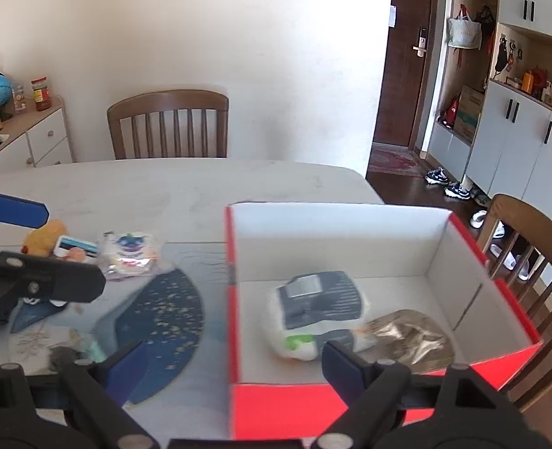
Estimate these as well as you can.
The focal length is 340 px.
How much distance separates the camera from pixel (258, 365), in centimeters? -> Roughly 31.2 cm.
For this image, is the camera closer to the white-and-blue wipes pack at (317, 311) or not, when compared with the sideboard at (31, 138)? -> Yes
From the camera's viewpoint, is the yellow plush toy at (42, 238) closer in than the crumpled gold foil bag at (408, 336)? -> No
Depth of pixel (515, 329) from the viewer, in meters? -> Its depth is about 0.258 m.
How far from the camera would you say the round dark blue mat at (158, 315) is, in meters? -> The round dark blue mat at (158, 315) sits about 0.357 m away.
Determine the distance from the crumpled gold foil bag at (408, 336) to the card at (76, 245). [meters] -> 0.435 m or so.
